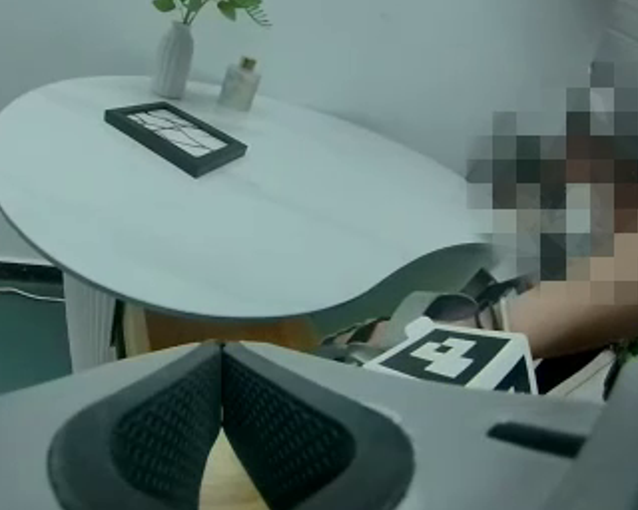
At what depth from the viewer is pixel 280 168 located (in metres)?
0.39

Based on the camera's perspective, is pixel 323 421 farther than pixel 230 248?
No

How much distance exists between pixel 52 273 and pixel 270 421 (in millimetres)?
1038

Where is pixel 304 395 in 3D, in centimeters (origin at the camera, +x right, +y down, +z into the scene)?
(-0.2, 3.5, 7.5)

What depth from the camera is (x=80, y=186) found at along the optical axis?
0.19 metres

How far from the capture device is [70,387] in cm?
5.6

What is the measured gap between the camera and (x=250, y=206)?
28.9 centimetres

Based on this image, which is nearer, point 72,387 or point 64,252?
point 72,387

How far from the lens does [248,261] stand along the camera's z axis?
0.23 metres

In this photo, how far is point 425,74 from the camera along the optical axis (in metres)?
0.91

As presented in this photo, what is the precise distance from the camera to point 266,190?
12.85 inches

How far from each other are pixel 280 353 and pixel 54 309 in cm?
97.2

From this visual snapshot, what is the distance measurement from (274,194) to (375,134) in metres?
0.68

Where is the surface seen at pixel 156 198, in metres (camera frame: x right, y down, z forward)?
(-0.136, -0.046, 0.226)

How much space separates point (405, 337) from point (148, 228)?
193 mm

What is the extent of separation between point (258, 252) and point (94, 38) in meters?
0.58

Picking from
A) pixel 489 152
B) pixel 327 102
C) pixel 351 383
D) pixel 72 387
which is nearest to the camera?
pixel 72 387

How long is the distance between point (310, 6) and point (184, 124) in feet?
1.67

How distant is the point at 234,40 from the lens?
546 mm

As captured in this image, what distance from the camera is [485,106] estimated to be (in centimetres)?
120.7

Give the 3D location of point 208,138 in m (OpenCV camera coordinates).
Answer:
(-0.134, -0.147, 0.339)

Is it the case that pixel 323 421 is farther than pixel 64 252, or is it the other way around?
pixel 64 252

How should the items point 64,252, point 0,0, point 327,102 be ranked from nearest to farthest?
point 64,252, point 0,0, point 327,102
